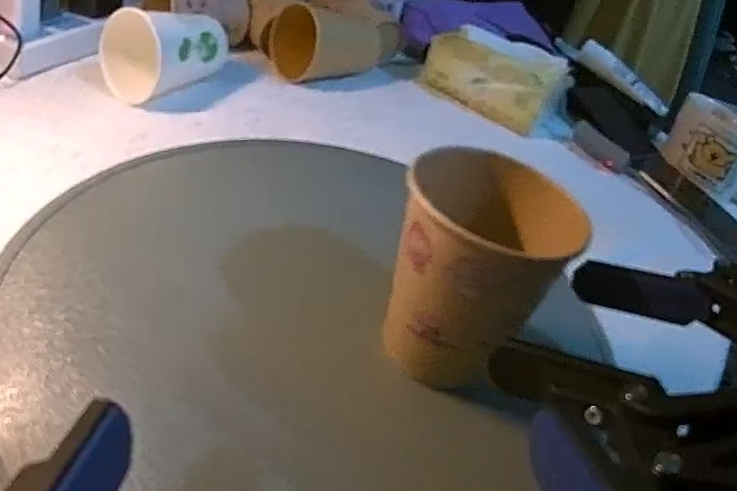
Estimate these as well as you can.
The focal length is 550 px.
**Question:** Is the mug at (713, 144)'s pixel column index in the image higher than the power strip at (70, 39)'s?
a: no b: yes
**Answer:** b: yes

**Question:** For the shortest reach from an image edge to the power strip, should the arm enter from the left or right edge?
a: left b: right
**Answer:** a: left

**Question:** Which of the brown paper cup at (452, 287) or the power strip would a ball rolled straight from the camera at constant speed hit first, if aimed at each in turn?
a: the brown paper cup b: the power strip
**Answer:** a: the brown paper cup

**Question:** From the camera's viewpoint, would 'go right of the brown paper cup' be a good hint for finding the mug?
a: yes b: no
**Answer:** a: yes

**Question:** If the camera were focused on the power strip, would switching to the brown paper cup mean focusing farther away?
a: yes b: no
**Answer:** b: no

